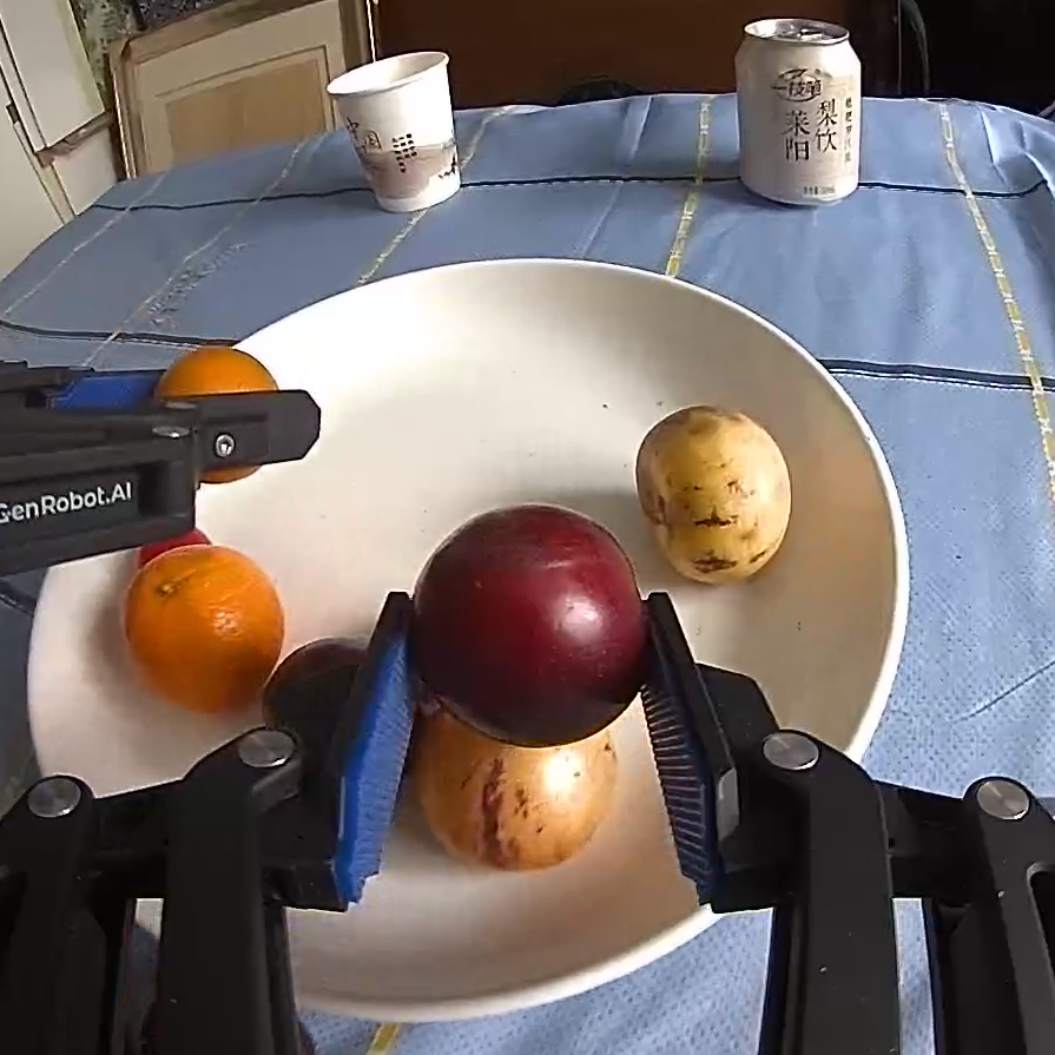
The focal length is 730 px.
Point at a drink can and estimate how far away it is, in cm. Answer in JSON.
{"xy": [798, 70], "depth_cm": 29.5}
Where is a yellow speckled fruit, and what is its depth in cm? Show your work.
Location: (713, 474)
Opposite edges: (676, 412), (757, 572)
Apparent span = sqrt((757 - 676)^2 + (572 - 412)^2) = 179 px
True span ≈ 4.6 cm
Depth = focal length * true span / apparent span = 730 * 4.6 / 179 = 18.8 cm
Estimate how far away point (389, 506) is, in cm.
23.9
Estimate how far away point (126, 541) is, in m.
0.107
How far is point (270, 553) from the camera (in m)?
0.233
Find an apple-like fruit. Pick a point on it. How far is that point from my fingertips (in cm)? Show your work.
Where the fingertips would meet: pixel (537, 630), depth ≈ 12.9 cm
Apple-like fruit: pixel (529, 613), depth ≈ 10.3 cm
Ahead = object depth - fingertip depth = 10.3 - 12.9 = -2.6 cm
Right of the fingertips ≈ -0.1 cm
Down from the fingertips ≈ -1.0 cm
Straight-line distance = sqrt(ahead^2 + right^2 + down^2) = sqrt((-2.6)^2 + (-0.1)^2 + (-1.0)^2) = 2.8 cm
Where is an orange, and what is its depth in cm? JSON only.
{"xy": [203, 613], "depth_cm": 16.7}
